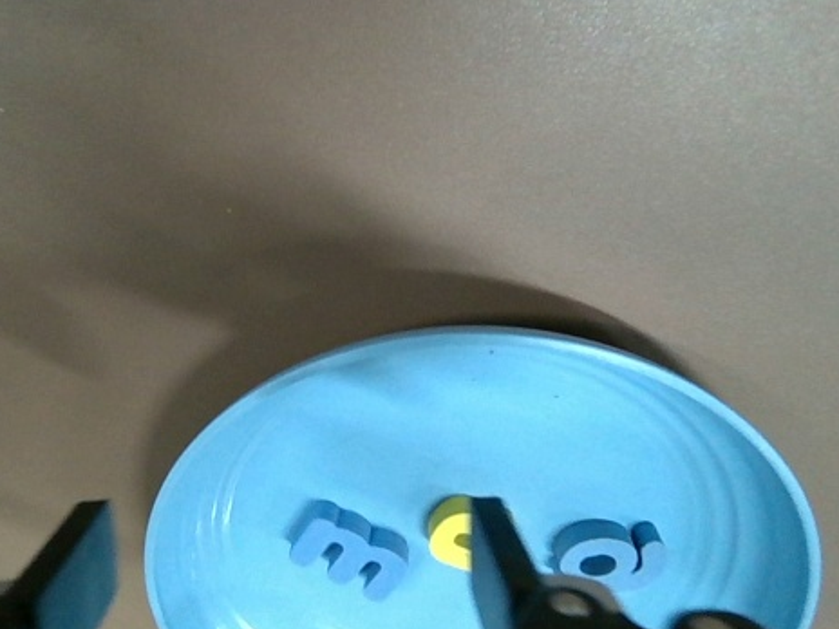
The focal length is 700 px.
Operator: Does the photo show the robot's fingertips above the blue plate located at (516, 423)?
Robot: no
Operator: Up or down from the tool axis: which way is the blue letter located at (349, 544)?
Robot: down
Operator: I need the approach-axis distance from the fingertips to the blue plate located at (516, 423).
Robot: approximately 3.9 cm
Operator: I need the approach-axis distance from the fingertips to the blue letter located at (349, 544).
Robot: approximately 5.4 cm
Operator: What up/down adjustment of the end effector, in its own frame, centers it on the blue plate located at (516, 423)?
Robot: up by 0.8 cm
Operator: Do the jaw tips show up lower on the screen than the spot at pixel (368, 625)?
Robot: no
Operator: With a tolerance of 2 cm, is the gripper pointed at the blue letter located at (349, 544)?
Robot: no
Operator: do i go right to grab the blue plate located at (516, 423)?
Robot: yes
